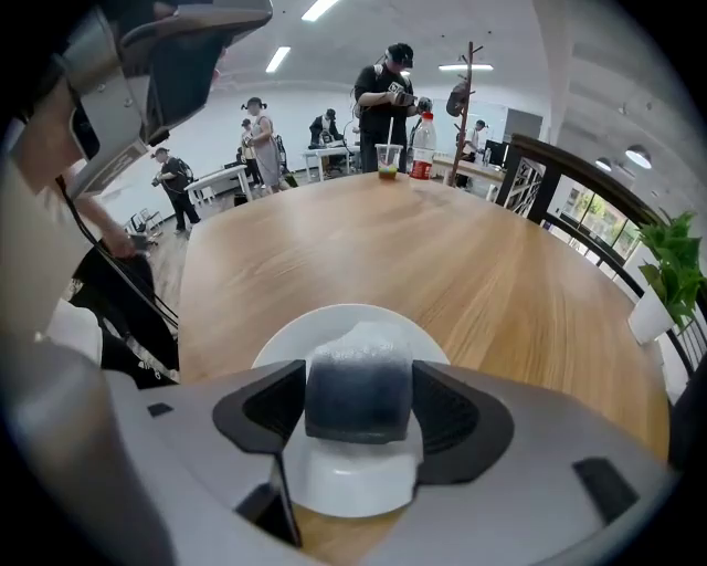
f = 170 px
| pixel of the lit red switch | no lit red switch in this image |
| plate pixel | [291, 336] |
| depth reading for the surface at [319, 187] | 0.521 m |
